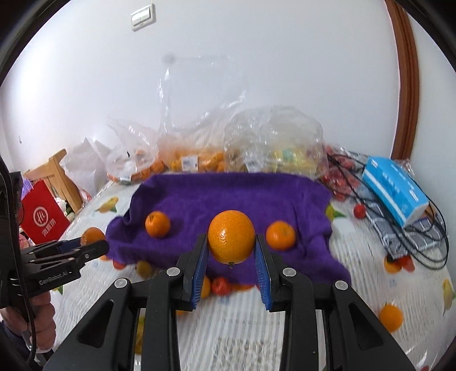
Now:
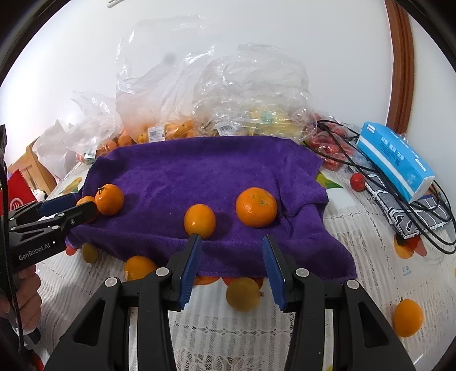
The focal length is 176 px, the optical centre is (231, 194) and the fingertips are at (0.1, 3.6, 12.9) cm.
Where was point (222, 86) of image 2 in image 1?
[251, 130]
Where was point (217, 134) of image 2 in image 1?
[245, 168]
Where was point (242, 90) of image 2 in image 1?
[268, 135]
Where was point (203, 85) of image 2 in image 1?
[234, 126]
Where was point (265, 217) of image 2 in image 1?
[287, 243]
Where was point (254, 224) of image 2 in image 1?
[279, 248]
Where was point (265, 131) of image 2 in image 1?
[286, 169]
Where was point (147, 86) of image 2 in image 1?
[186, 125]
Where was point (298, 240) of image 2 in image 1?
[309, 260]
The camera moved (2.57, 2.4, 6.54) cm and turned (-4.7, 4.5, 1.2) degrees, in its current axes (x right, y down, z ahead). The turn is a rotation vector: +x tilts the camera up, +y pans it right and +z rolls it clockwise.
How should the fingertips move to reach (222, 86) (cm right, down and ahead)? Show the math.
In image 1: (251, 130)
Lens distortion: too large to triangulate
Estimated depth ≈ 24.0 cm
Right of the camera ≈ -1.4 cm
Down from the camera ≈ -17.0 cm
Offset = (right, down, depth) − fingertips = (-1.4, -17.0, 24.0) − (0.1, 3.6, 12.9) = (-1.5, -20.6, 11.1) cm
Between the fingers? no
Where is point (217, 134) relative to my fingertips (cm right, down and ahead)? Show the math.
In image 1: (245, 168)
Lens distortion: too large to triangulate
Estimated depth ≈ 31.1 cm
Right of the camera ≈ -2.6 cm
Down from the camera ≈ -11.1 cm
Offset = (right, down, depth) − fingertips = (-2.6, -11.1, 31.1) − (0.1, 3.6, 12.9) = (-2.7, -14.7, 18.2) cm
Between the fingers? no
